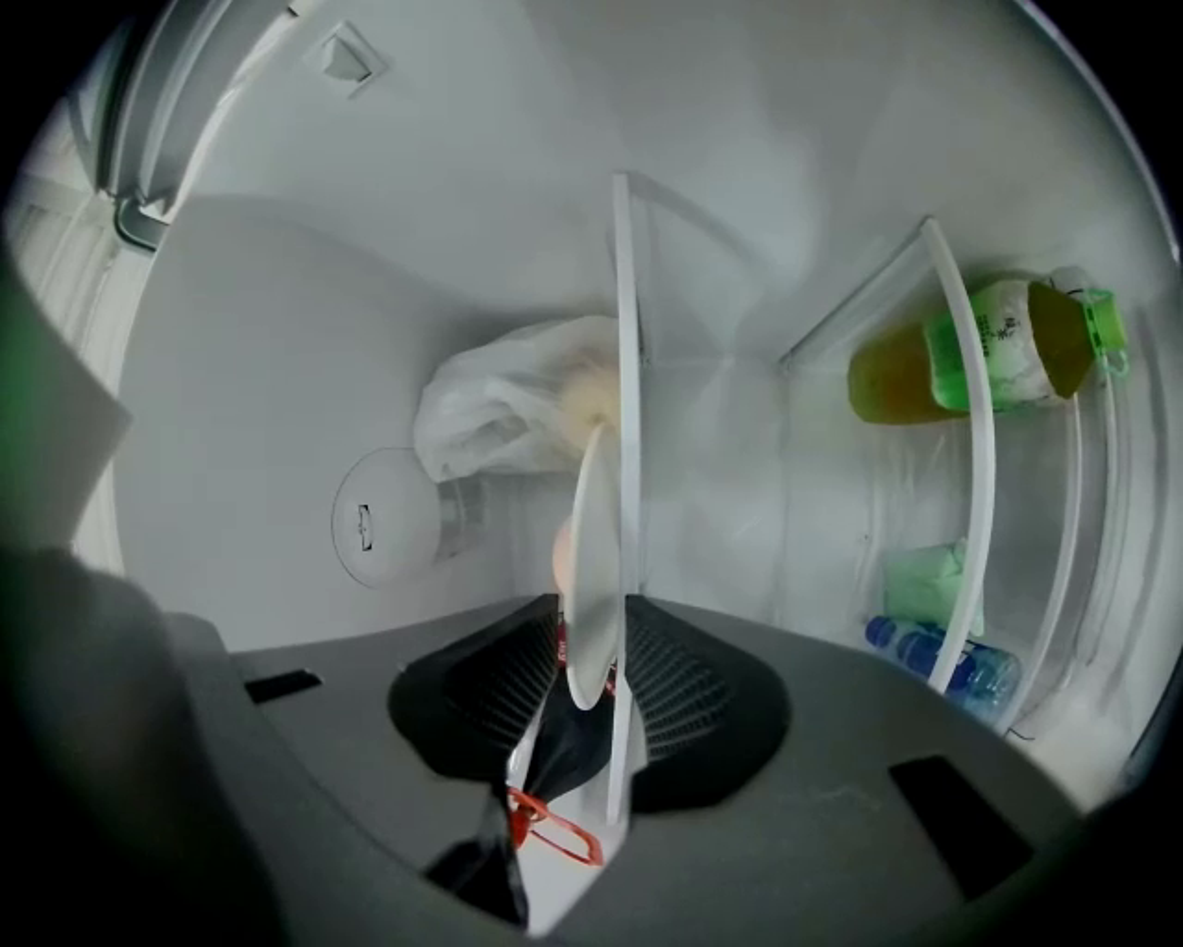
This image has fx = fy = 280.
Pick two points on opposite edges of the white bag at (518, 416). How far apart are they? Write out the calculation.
Actual size ≈ 12.5 cm
Edges: (511, 334), (523, 472)
Size in the image = sqrt((523 - 511)^2 + (472 - 334)^2) = 139 px
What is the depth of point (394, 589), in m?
0.21
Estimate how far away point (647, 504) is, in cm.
39.0
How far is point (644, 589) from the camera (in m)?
0.39
